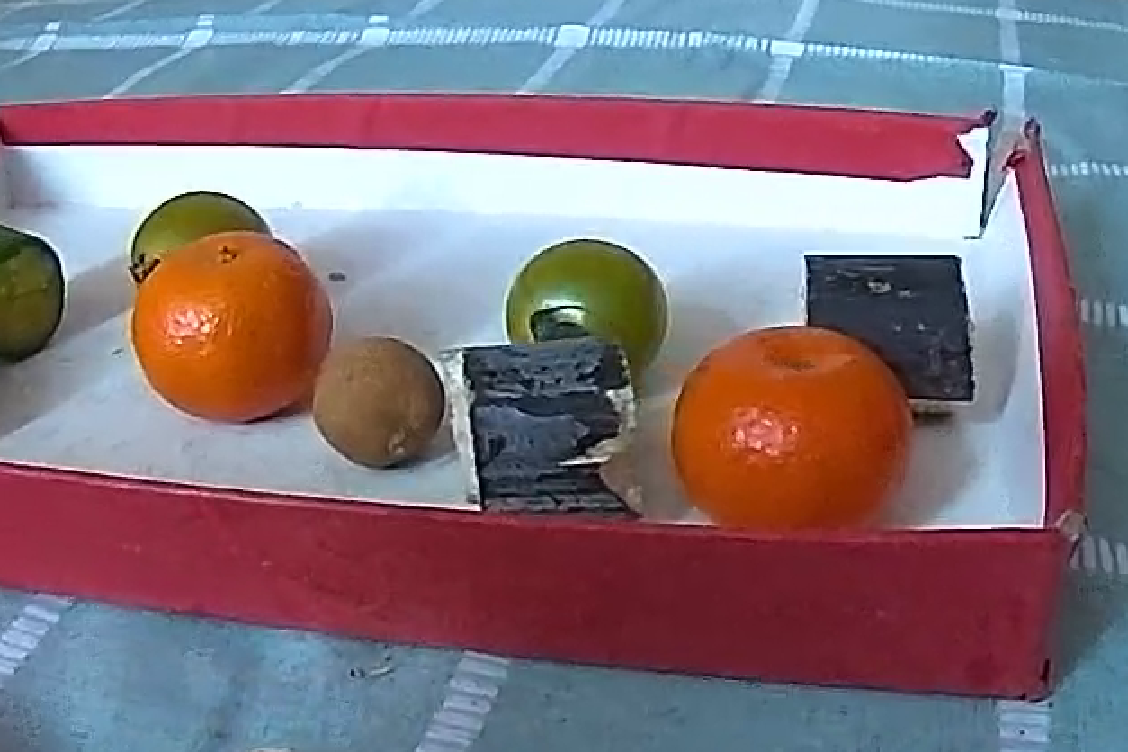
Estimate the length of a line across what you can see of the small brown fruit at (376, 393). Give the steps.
True size ≈ 2.5 cm
Edge pixels: (370, 339), (386, 466)
Size in pixels = √((386 − 370)² + (466 − 339)²) = 128 px
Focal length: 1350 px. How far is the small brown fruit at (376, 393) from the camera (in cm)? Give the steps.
Depth = focal length × true size ÷ size in pixels = 1350 × 2.5 ÷ 128 = 26.4 cm
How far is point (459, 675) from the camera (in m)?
0.22
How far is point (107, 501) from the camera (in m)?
0.21
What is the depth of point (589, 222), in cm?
36.1
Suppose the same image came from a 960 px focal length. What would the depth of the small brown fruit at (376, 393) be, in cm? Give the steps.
Depth = focal length × true size ÷ size in pixels = 960 × 2.5 ÷ 128 = 18.8 cm
